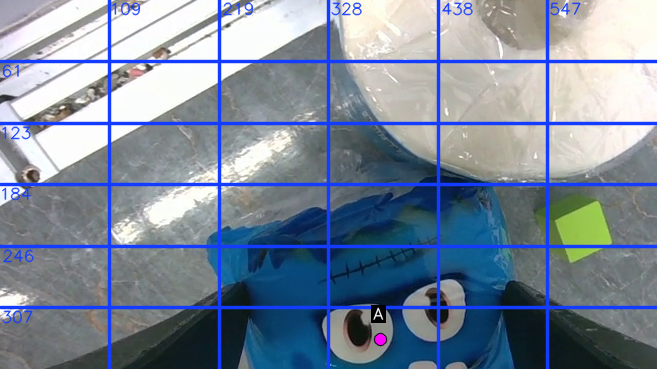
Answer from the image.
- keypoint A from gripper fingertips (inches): 0.8
